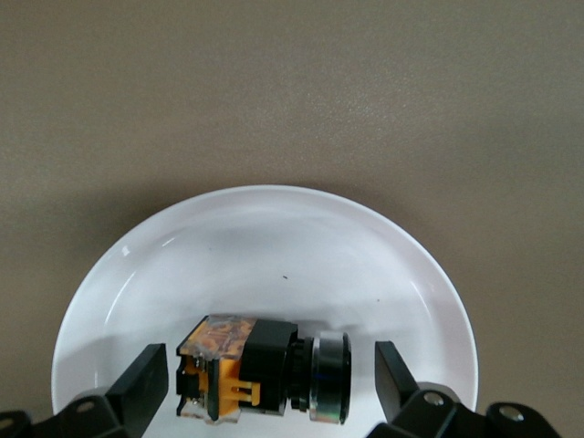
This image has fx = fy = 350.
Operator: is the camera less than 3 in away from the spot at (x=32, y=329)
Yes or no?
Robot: No
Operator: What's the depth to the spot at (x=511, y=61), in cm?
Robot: 15.6 cm
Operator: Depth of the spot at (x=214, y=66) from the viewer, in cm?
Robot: 15.1 cm
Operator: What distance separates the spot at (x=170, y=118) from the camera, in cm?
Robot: 15.4 cm
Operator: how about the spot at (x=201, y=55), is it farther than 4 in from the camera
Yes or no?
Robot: Yes
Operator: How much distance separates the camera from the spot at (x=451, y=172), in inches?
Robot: 6.4 in
